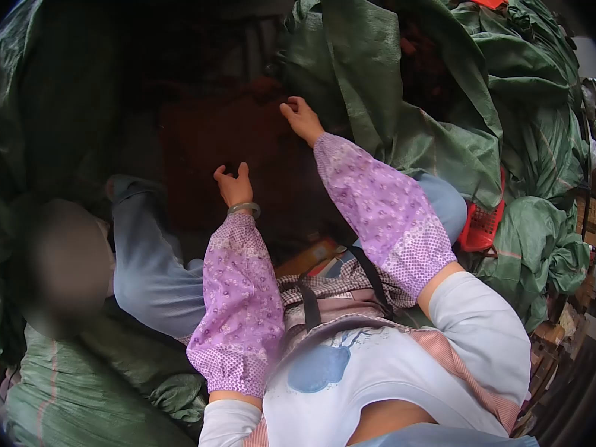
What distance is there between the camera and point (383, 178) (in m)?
0.304

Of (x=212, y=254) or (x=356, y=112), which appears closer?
(x=212, y=254)

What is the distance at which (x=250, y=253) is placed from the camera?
1.096ft

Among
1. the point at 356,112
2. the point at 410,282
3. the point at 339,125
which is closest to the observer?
the point at 410,282

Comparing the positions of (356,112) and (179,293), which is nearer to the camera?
(179,293)

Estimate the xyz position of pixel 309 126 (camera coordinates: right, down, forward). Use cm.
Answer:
(2.2, -17.6, 39.1)

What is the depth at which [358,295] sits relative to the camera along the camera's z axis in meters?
0.385

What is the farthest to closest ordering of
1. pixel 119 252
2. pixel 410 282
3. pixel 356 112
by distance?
pixel 356 112 → pixel 119 252 → pixel 410 282

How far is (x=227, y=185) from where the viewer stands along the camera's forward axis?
38.4 cm

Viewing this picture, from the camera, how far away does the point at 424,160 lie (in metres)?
0.518

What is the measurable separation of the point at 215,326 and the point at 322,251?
0.469 meters

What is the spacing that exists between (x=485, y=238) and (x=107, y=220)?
63.30 inches

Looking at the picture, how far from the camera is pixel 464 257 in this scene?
83.0cm

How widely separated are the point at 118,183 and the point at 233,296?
55.0 centimetres

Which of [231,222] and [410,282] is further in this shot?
[231,222]

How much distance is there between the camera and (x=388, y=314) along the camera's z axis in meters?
0.406

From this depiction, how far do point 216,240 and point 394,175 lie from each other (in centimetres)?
27.9

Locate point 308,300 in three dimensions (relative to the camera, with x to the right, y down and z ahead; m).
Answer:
(0.017, 0.123, 0.355)

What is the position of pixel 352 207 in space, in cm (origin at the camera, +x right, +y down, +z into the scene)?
(8.4, -2.6, 35.1)

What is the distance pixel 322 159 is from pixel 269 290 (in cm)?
22.3

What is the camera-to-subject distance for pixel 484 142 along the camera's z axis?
526 millimetres

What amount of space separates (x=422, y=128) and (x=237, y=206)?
556mm

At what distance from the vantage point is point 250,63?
0.577m
